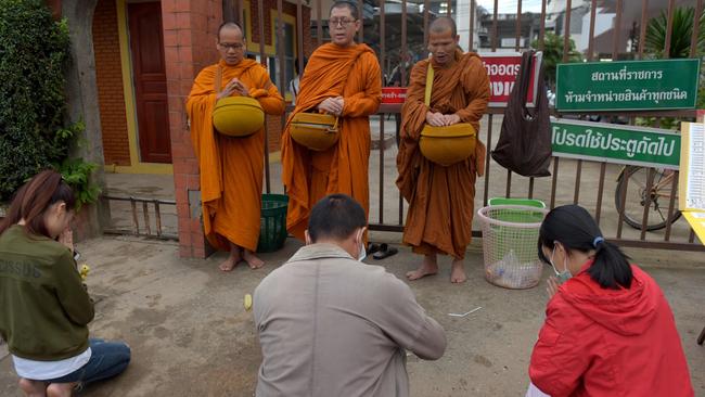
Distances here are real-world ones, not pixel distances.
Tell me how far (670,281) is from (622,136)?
1.11 m

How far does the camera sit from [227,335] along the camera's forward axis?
314 centimetres

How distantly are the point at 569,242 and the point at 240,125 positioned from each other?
250cm

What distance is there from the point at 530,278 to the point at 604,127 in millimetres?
1264

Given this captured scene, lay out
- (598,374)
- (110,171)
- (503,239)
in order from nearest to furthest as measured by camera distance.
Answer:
(598,374)
(503,239)
(110,171)

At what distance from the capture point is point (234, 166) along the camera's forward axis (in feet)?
13.1

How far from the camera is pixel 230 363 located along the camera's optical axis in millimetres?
2844

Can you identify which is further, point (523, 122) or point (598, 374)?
point (523, 122)

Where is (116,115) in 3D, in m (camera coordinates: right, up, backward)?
(-3.53, 1.24, -7.95)

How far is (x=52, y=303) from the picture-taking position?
2.11 metres

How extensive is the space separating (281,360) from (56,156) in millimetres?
3931

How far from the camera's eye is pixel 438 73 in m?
3.55

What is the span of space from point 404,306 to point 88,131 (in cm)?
410

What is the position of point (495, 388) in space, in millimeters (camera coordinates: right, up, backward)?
(695, -927, -2586)

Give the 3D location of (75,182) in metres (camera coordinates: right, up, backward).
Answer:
(-2.38, 0.14, -4.57)

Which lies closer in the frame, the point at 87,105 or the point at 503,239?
the point at 503,239

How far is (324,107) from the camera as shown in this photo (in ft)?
11.9

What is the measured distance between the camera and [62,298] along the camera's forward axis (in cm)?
212

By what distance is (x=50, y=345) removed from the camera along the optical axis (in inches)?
85.0

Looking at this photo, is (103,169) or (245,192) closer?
(245,192)

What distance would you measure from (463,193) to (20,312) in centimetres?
265

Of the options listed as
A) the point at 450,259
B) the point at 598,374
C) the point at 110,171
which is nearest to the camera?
the point at 598,374

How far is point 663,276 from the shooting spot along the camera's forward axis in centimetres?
397
